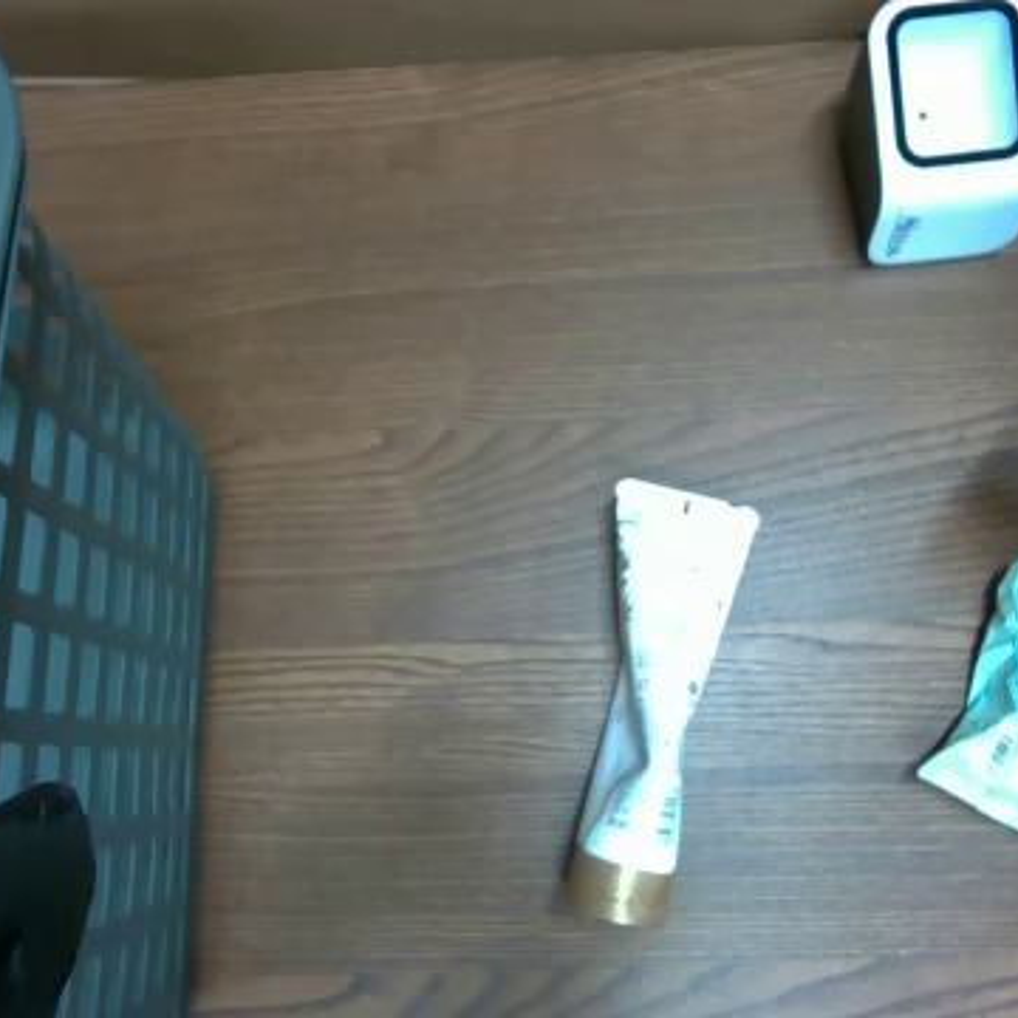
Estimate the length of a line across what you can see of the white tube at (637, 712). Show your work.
Real size ~ 20.9 cm
Edges: (590, 913), (690, 495)
Size in pixels = sqrt((690 - 590)**2 + (913 - 495)**2) = 430 px
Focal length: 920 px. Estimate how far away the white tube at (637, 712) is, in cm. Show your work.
Distance from the camera = focal length * real size / size in pixels = 920 * 20.9 / 430 = 44.7 cm
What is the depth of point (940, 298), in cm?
53.4
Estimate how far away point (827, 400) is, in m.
0.521
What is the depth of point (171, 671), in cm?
43.0
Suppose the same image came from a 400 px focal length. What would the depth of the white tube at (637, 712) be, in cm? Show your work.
Distance from the camera = focal length * real size / size in pixels = 400 * 20.9 / 430 = 19.4 cm
